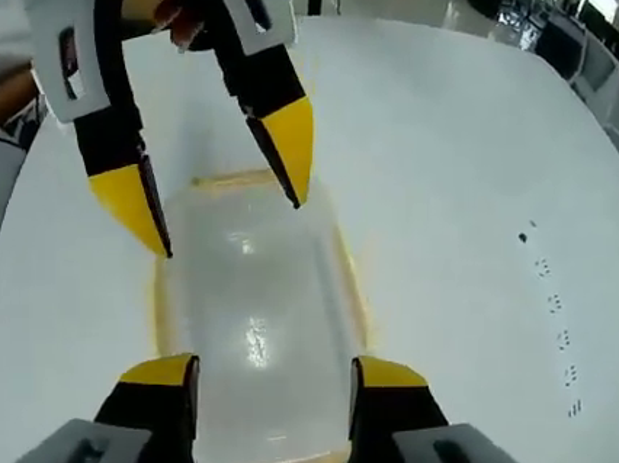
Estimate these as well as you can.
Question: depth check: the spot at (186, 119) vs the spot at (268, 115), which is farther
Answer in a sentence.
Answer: Ranking the spot at (186, 119) and the spot at (268, 115) by depth, the farther comes out as the spot at (186, 119).

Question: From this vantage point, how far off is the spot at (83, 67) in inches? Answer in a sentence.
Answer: By my estimate, the spot at (83, 67) is 3 in from the camera.

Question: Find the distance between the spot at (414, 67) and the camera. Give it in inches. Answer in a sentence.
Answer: From the viewpoint of this photo, the spot at (414, 67) is 17 in away.

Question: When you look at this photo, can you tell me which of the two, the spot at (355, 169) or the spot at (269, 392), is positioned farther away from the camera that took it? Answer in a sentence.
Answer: Of the two, the spot at (355, 169) and the spot at (269, 392), the farther is the spot at (355, 169).

